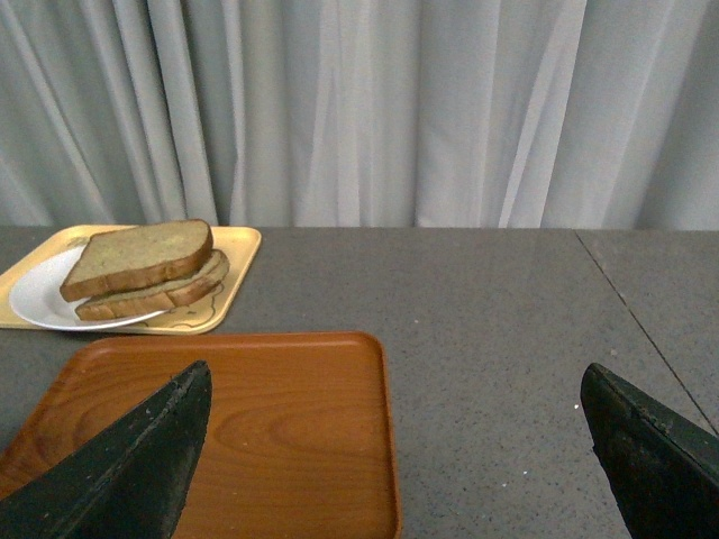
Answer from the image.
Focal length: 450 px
[request] Point to a plate.
[reply] [39, 293]
[request] Pixel [346, 465] — depth? [cm] A rough figure will do. Leave out the unit.
[reply] 34
